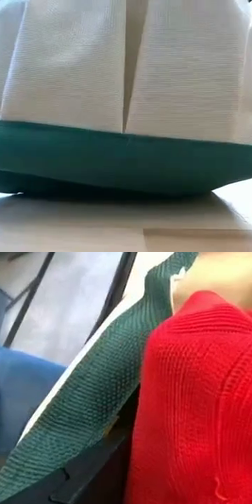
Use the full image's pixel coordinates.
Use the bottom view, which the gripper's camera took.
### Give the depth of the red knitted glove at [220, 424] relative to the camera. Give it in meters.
0.075

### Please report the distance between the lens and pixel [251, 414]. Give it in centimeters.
7.4

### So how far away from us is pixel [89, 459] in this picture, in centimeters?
8.0

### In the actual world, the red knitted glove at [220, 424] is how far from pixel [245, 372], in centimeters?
1.5

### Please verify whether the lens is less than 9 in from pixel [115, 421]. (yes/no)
yes

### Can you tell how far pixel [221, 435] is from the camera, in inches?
3.0

